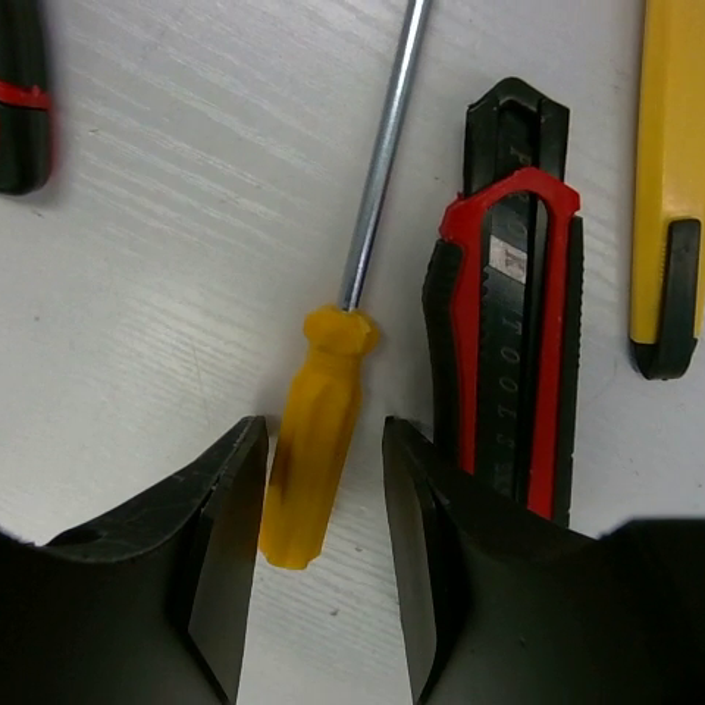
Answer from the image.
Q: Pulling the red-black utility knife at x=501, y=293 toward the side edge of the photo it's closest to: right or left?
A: Right.
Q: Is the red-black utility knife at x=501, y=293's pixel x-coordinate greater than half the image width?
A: Yes.
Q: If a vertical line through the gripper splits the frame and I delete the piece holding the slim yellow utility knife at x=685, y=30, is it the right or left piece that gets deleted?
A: Right.
